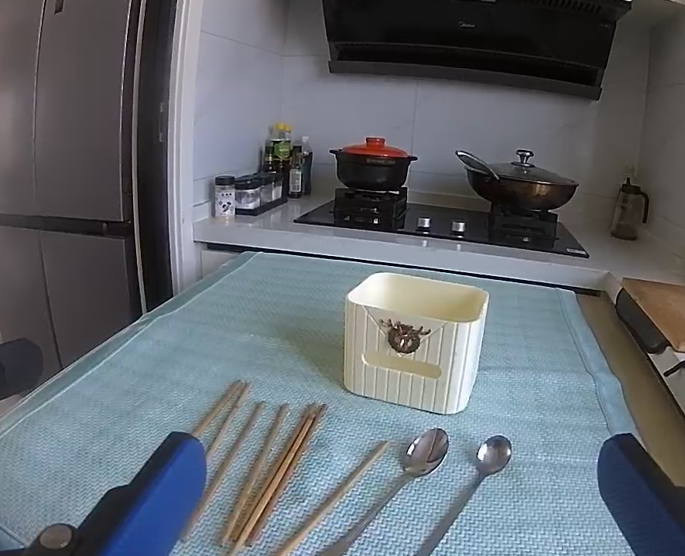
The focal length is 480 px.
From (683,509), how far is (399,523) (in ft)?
1.178

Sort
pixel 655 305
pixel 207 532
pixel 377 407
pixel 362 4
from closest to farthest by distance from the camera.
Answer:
1. pixel 207 532
2. pixel 377 407
3. pixel 655 305
4. pixel 362 4

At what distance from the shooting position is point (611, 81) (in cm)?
129.3

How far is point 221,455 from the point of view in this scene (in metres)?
0.466

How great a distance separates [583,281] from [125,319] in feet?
3.991

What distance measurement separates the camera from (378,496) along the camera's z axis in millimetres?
418

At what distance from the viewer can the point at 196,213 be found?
3.972 feet

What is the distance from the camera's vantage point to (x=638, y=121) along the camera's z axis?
130.2cm

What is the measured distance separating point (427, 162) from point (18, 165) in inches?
54.97

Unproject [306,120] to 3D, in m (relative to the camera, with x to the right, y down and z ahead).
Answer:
(-0.137, -0.555, 1.614)

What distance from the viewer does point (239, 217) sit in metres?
1.265

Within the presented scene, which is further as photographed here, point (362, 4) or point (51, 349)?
point (51, 349)

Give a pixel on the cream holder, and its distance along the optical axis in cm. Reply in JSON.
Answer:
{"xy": [415, 350], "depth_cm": 53.6}

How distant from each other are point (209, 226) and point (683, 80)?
1339 millimetres

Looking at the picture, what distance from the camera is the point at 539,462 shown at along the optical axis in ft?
1.504

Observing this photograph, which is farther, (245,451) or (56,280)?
(56,280)

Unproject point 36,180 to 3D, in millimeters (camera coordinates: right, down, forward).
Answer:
(-980, -311, 1262)

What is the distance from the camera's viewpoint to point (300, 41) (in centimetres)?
153.5
